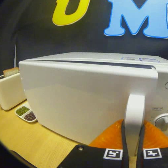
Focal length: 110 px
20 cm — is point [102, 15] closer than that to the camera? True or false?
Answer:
false
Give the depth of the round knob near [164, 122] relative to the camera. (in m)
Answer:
roughly 0.14 m
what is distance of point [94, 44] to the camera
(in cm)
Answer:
roughly 54 cm
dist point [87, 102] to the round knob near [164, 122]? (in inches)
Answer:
roughly 6 in
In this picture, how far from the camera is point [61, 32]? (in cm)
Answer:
roughly 60 cm
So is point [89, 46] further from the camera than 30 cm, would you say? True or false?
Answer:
true
